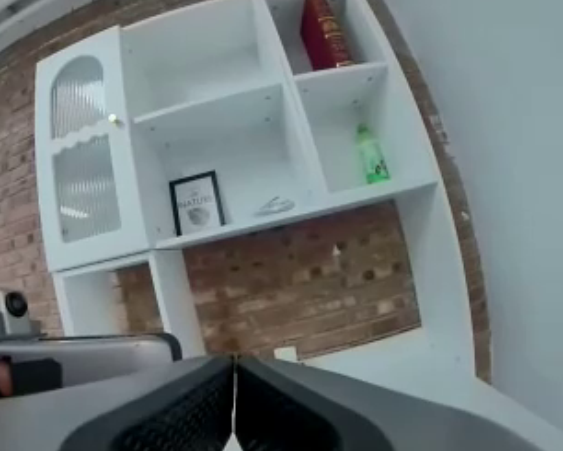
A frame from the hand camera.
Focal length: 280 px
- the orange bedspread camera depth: Orange bedspread not found
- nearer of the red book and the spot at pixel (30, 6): The red book
